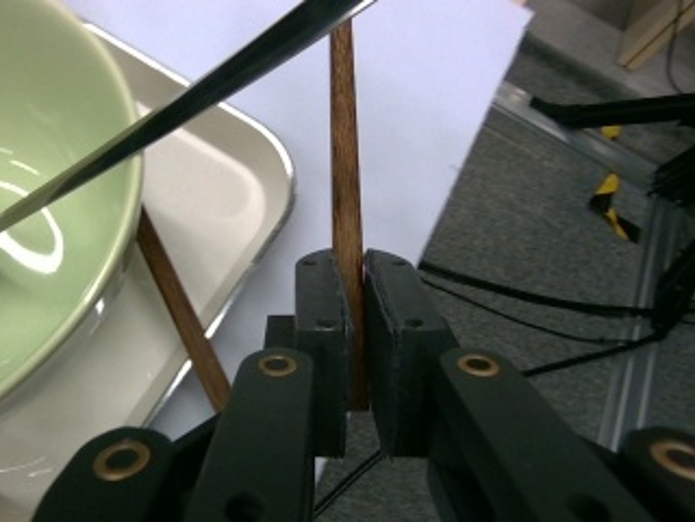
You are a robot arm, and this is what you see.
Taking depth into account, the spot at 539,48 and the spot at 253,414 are 54 in apart.
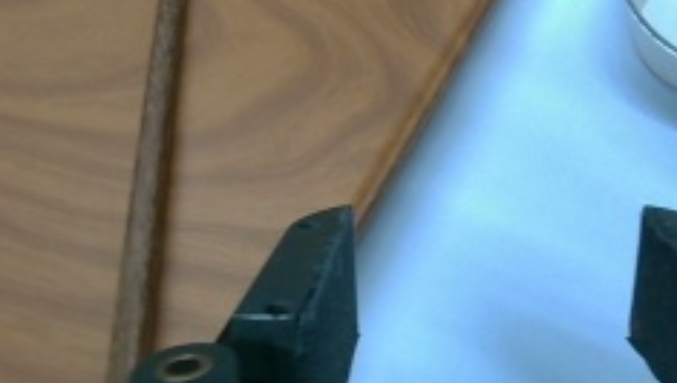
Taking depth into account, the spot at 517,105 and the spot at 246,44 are 3 in apart.
